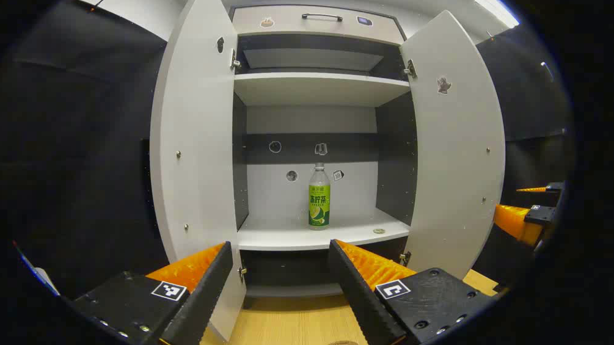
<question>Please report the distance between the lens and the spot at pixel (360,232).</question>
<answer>It's roughly 54.6 centimetres from the lens.</answer>
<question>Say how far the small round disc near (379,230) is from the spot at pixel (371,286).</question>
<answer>My estimate is 50.6 centimetres.</answer>
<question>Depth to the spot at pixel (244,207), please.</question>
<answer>Looks like 62.6 centimetres.</answer>
